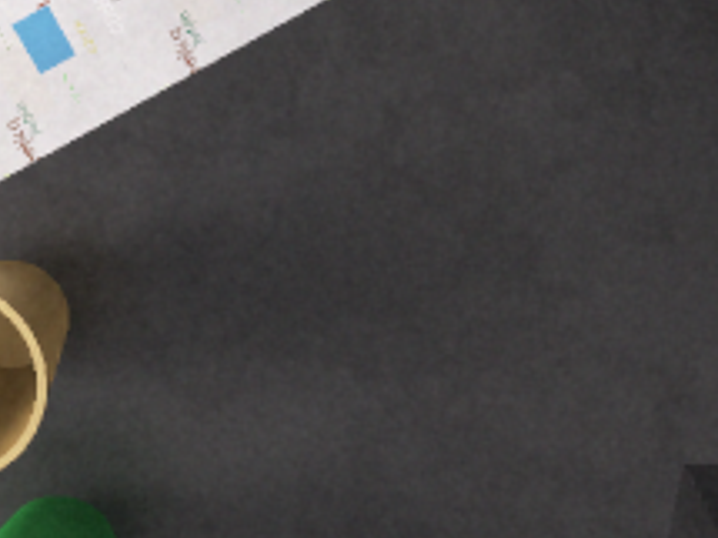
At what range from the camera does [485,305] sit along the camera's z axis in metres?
0.46

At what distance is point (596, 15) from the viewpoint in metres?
0.45

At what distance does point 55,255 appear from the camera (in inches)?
17.19

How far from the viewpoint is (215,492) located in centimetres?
46.0

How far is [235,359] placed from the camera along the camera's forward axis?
1.484 feet

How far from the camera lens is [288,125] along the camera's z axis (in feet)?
1.44

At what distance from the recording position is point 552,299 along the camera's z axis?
0.46 metres

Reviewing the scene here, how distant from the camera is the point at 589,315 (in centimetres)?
46.7

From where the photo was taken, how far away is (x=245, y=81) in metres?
0.43
